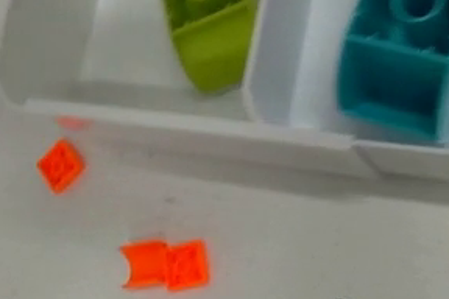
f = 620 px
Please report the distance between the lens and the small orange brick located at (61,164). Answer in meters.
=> 0.249 meters
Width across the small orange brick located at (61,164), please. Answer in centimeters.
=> 1.9 centimeters
